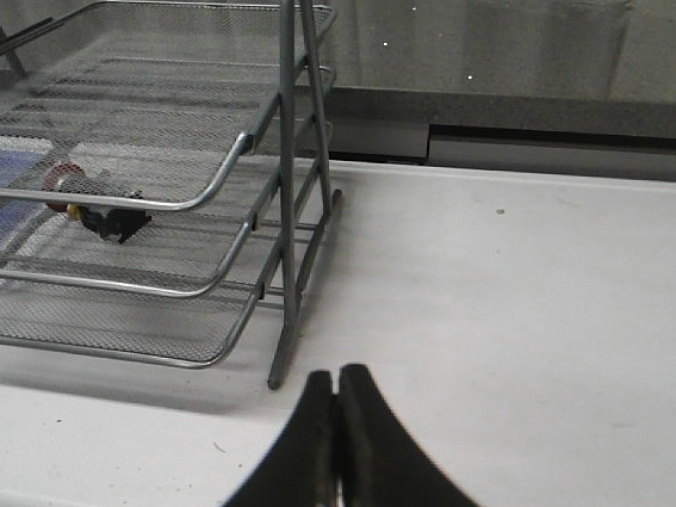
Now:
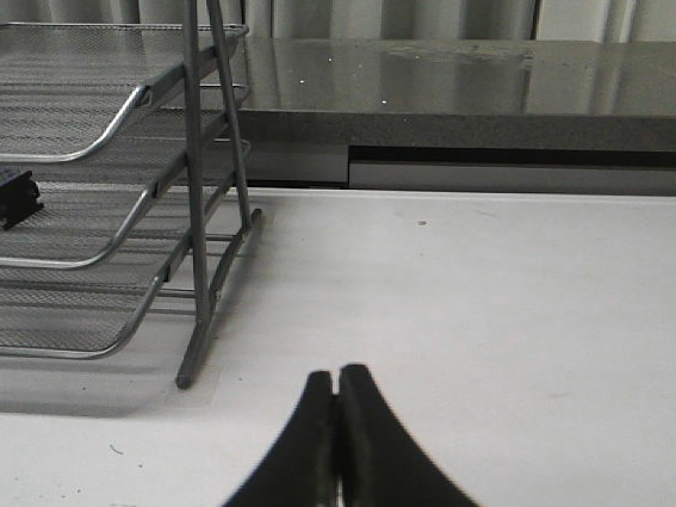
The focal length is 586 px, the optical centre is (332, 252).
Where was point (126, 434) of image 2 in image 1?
[227, 433]
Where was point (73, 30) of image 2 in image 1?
[164, 8]
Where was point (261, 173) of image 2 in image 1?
[340, 144]
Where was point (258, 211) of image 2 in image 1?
[338, 193]
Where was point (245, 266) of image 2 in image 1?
[326, 256]
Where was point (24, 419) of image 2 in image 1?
[140, 410]
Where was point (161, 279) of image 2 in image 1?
[257, 297]
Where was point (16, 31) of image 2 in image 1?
[111, 9]
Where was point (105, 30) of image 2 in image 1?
[195, 9]
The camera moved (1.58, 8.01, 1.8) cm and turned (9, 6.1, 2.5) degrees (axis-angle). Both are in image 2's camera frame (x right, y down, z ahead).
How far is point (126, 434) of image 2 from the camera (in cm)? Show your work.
Same point in image 1: (227, 433)
Lens distortion: small
With the camera's turn undone = (227, 433) rotated by (-9, -6.1, -2.5) degrees = (163, 553)
Shift in y = 553 − 434 = 119 px
Pixels from centre = 553 − 252 = 301 px
Depth = (focal length × move down − pixels from centre × move ahead) ÷ shift = (586 × 8.01 − 301 × 1.8) ÷ 119 = (4693.86 − 541.8) ÷ 119 = 4152.06 ÷ 119 = 34.9 cm
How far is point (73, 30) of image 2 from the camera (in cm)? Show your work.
Same point in image 1: (164, 8)
Lens distortion: small
With the camera's turn undone = (164, 8) rotated by (-9, -6.1, -2.5) degrees = (96, 112)
Shift in y = 112 − 30 = 82 px
Pixels from centre = 112 − 252 = -140 px
Depth = (focal length × move down − pixels from centre × move ahead) ÷ shift = (586 × 8.01 − (-140) × 1.8) ÷ 82 = (4693.86 − (-252)) ÷ 82 = 4945.86 ÷ 82 = 60.3 cm
